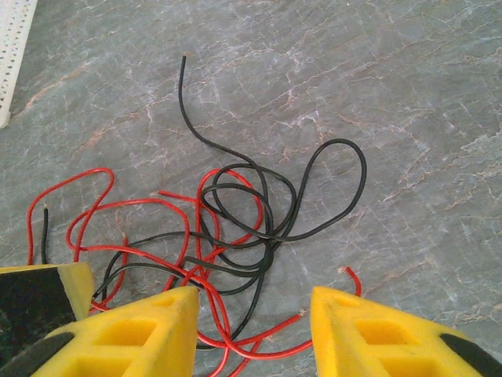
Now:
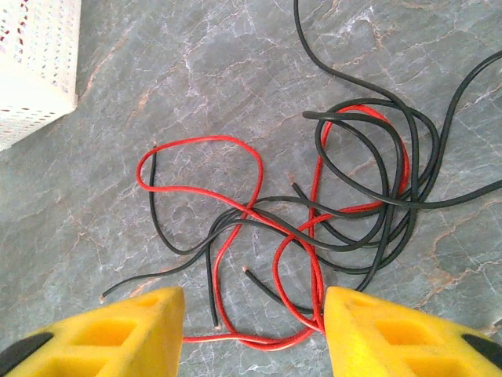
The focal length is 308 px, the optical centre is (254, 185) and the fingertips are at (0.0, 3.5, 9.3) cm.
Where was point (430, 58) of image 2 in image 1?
[356, 161]
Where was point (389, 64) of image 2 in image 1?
[327, 159]
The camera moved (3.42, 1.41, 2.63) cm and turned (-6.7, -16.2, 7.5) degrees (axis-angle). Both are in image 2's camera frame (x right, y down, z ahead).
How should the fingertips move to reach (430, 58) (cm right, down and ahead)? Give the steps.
In image 1: (356, 161)
Lens distortion: small
Corrected for the turn = (356, 161) rotated by (6.7, 16.2, -7.5) degrees = (462, 96)
Shift in y = 96 − 58 = 38 px
Pixels from centre = 96 − 185 = -89 px
Depth = (focal length × move down − pixels from centre × move ahead) ÷ shift = (308 × 1.41 − (-89) × 2.63) ÷ 38 = (434.28 − (-234.07)) ÷ 38 = 668.35 ÷ 38 = 17.6 cm
Right of the camera ≈ 10.2 cm
Down from the camera ≈ -7.4 cm
Offset = (right, down, depth) − fingertips = (10.2, -7.4, 17.6) − (0.0, 3.5, 9.3) = (10.2, -10.9, 8.3) cm
Between the fingers? no
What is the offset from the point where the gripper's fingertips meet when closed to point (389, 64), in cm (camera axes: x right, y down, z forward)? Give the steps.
In image 1: (327, 159)
Lens distortion: small
Corrected for the turn = (327, 159) rotated by (6.7, 16.2, -7.5) degrees = (424, 100)
Shift in y = 100 − 64 = 36 px
Pixels from centre = 100 − 185 = -85 px
Depth = (focal length × move down − pixels from centre × move ahead) ÷ shift = (308 × 1.41 − (-85) × 2.63) ÷ 36 = (434.28 − (-223.55)) ÷ 36 = 657.83 ÷ 36 = 18.3 cm
Right of the camera = (x − centre x) × depth ÷ focal length = (389 − 254) × 18.3 ÷ 308 = 8.0 cm
Down from the camera = (y − centre y) × depth ÷ focal length = (64 − 185) × 18.3 ÷ 308 = -7.2 cm
Offset = (right, down, depth) − fingertips = (8.0, -7.2, 18.3) − (0.0, 3.5, 9.3) = (8.0, -10.7, 9.0) cm
Between the fingers? no
